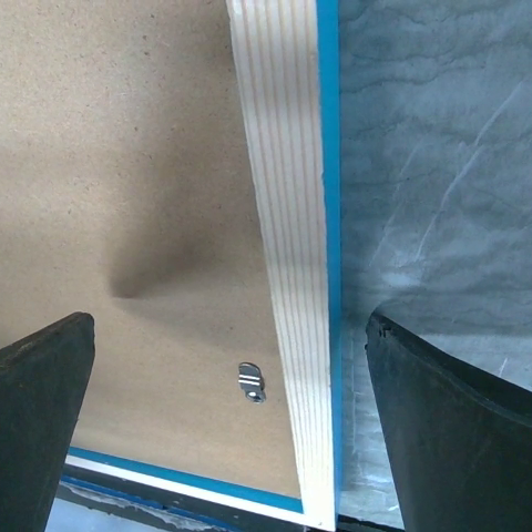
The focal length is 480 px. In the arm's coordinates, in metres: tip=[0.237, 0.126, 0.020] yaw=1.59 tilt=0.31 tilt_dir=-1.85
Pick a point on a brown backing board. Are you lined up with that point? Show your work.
Brown backing board: at (11, 188)
Where the gripper would land: (234, 309)
Offset right in the picture ≈ -0.069 m
Offset up in the picture ≈ 0.033 m
Picture right, in the arm's axes = (cos(yaw), sin(yaw)) = (cos(1.59), sin(1.59)) = (-0.019, 1.000)
Picture up, in the arm's axes = (-sin(yaw), cos(yaw)) = (-1.000, -0.019)
Move = offset right × picture right + offset up × picture up = -0.069 × (-0.019, 1.000) + 0.033 × (-1.000, -0.019) = (-0.032, -0.070) m
Goal = tip + move = (0.237, 0.126) + (-0.032, -0.070) = (0.205, 0.056) m
Distance to move = √((-0.032)² + (-0.070)²) = 0.077 m
Lined up (within 0.02 m)? 0.077 ≥ 0.02, so no
